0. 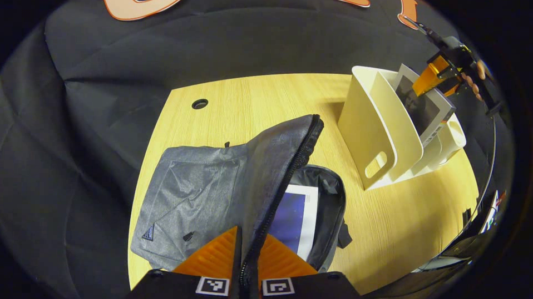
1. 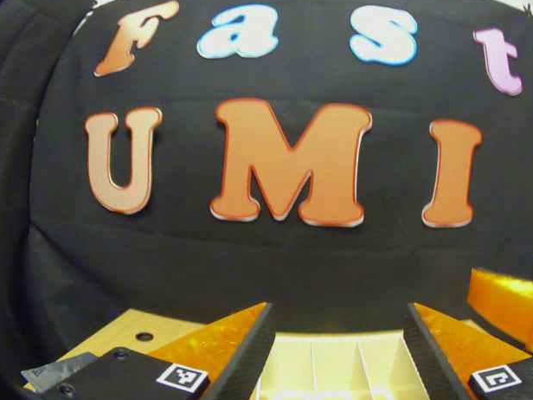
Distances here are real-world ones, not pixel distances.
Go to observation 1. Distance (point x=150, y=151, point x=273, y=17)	20.6 inches
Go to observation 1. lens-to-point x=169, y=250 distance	27.6 inches
